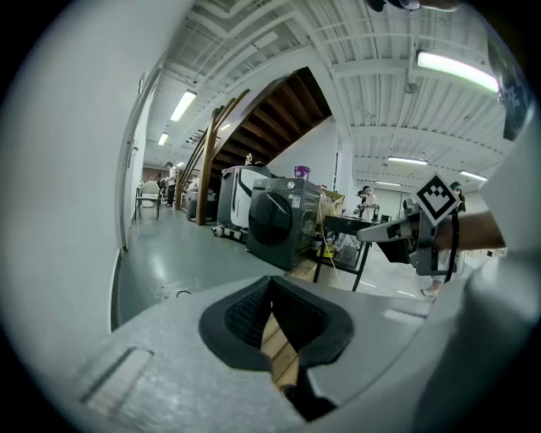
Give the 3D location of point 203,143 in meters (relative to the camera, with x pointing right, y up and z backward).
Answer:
(-1.449, 1.583, -2.408)

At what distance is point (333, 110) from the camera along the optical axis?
1698mm

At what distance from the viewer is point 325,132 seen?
216.5 centimetres

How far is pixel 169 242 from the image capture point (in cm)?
135.2

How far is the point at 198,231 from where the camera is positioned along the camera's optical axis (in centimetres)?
195.7

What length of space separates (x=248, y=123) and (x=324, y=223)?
75.87 inches

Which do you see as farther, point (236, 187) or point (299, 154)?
point (299, 154)

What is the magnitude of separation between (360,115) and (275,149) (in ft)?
6.376

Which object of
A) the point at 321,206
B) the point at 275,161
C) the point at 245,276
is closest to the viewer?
the point at 245,276

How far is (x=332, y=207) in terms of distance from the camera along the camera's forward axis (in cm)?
144.7

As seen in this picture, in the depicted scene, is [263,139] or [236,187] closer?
[236,187]

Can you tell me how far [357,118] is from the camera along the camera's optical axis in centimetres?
195.6

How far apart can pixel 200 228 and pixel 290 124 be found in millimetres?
2510

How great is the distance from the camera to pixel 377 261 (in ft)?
7.299

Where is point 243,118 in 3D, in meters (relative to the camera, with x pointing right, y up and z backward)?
(-0.392, 1.484, -1.671)

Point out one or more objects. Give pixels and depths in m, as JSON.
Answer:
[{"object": "washing machine", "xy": [283, 224], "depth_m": 1.103}]

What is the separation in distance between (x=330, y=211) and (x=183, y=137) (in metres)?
4.557

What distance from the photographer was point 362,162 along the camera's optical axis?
3.806 metres
